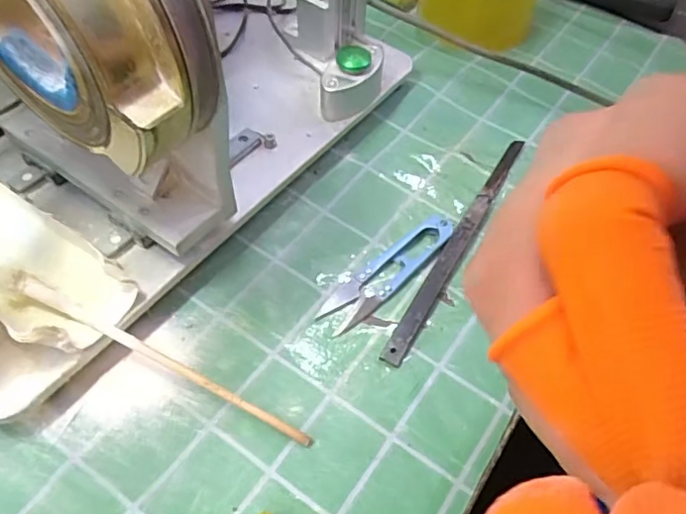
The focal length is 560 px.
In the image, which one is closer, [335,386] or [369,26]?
[335,386]

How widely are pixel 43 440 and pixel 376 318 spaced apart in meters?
0.174

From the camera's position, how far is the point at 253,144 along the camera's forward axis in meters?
0.360

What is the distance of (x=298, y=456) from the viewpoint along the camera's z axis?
0.271 metres

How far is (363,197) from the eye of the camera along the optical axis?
369 mm

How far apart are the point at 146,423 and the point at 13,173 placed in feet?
0.549

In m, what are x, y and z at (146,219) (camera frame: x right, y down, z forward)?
(-0.102, -0.019, 0.300)

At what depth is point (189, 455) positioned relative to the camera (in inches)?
10.66

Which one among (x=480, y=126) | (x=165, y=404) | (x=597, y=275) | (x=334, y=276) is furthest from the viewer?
(x=480, y=126)

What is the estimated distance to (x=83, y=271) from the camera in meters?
0.299

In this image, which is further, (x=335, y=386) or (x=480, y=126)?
(x=480, y=126)

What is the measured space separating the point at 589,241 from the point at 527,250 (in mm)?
15

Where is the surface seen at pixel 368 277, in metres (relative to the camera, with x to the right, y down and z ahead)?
(0.015, 0.012, 0.330)

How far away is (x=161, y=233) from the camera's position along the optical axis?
296mm

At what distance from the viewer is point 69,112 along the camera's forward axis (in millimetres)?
230

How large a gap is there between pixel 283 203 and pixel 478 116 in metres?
0.166

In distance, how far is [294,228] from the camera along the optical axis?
13.88 inches

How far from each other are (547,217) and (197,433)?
227mm

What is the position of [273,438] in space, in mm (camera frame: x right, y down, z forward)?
(-34, 90, 276)

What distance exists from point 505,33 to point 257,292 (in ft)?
0.993

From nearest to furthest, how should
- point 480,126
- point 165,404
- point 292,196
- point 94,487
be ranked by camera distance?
point 94,487, point 165,404, point 292,196, point 480,126

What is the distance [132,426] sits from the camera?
279 millimetres

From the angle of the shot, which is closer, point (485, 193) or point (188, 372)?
point (188, 372)
